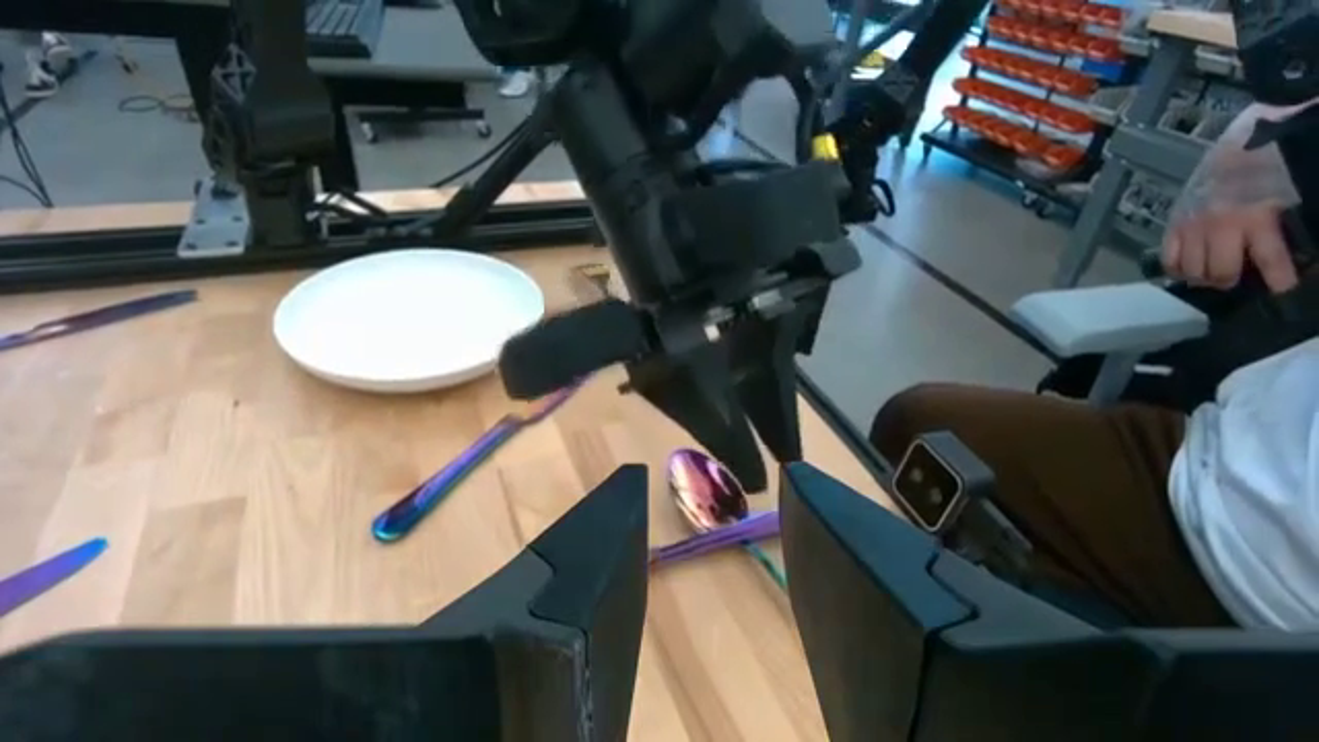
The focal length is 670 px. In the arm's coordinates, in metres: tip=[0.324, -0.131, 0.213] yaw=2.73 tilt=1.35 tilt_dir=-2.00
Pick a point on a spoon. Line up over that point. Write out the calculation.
Spoon: at (707, 493)
Going straight down, the gripper lands: below the image
Error right in the image ≈ 0.028 m
Error up in the image ≈ 0.214 m
Image right, in the arm's axes = (cos(yaw), sin(yaw)) = (cos(2.73), sin(2.73)) = (-0.916, 0.400)
Image up, in the arm's axes = (-sin(yaw), cos(yaw)) = (-0.400, -0.916)
Move = error right × image right + error up × image up = 0.028 × (-0.916, 0.400) + 0.214 × (-0.400, -0.916) = (-0.111, -0.185) m
Goal = tip + move = (0.324, -0.131) + (-0.111, -0.185) = (0.213, -0.316) m
Distance to move = √((-0.111)² + (-0.185)²) = 0.216 m
Already lined up (within 0.02 m)? 0.216 ≥ 0.02, so no
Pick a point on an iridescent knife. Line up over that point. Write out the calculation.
Iridescent knife: at (44, 576)
Going straight down, the gripper lands: below the image
Error right in the image ≈ -0.304 m
Error up in the image ≈ 0.139 m
Image right, in the arm's axes = (cos(yaw), sin(yaw)) = (cos(2.73), sin(2.73)) = (-0.916, 0.400)
Image up, in the arm's axes = (-sin(yaw), cos(yaw)) = (-0.400, -0.916)
Move = error right × image right + error up × image up = -0.304 × (-0.916, 0.400) + 0.139 × (-0.400, -0.916) = (0.223, -0.249) m
Goal = tip + move = (0.324, -0.131) + (0.223, -0.249) = (0.547, -0.380) m
Distance to move = √(0.223² + (-0.249)²) = 0.334 m
Already lined up (within 0.02 m)? 0.334 ≥ 0.02, so no
